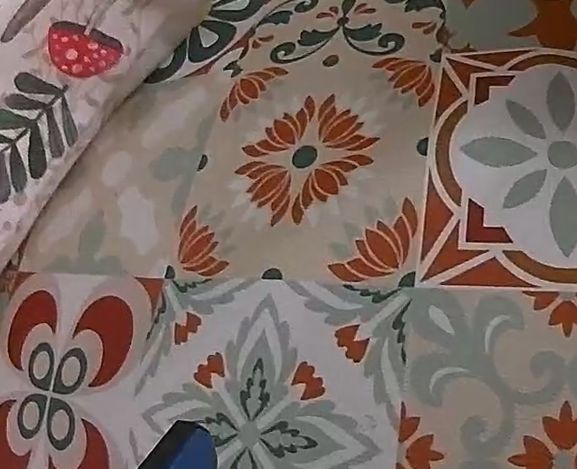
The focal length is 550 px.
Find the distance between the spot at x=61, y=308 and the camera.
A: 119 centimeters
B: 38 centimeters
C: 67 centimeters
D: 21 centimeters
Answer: D: 21 centimeters
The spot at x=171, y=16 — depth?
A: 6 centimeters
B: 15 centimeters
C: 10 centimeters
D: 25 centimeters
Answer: D: 25 centimeters
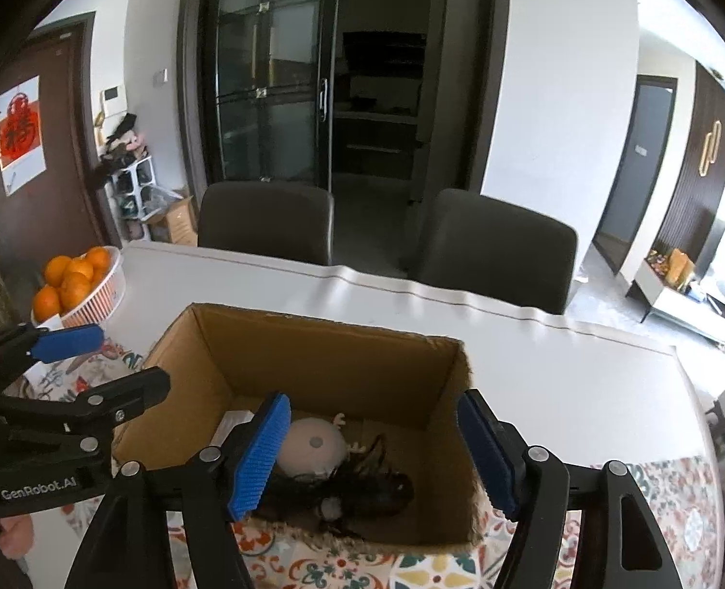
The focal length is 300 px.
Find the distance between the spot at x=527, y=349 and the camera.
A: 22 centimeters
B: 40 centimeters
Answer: B: 40 centimeters
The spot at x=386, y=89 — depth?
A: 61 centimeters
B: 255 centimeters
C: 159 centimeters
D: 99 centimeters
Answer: B: 255 centimeters
